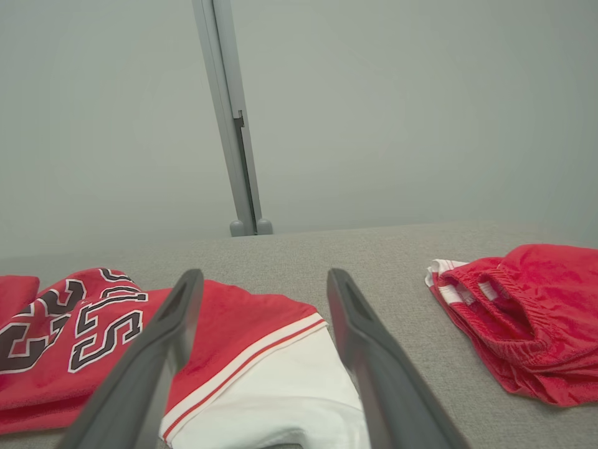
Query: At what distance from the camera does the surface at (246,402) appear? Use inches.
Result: 7.9
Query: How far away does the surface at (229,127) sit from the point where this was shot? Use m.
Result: 0.699
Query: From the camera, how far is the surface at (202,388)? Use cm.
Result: 21.6
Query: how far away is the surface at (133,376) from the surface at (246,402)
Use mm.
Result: 170
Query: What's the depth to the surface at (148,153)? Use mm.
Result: 717
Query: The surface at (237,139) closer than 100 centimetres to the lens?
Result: Yes.
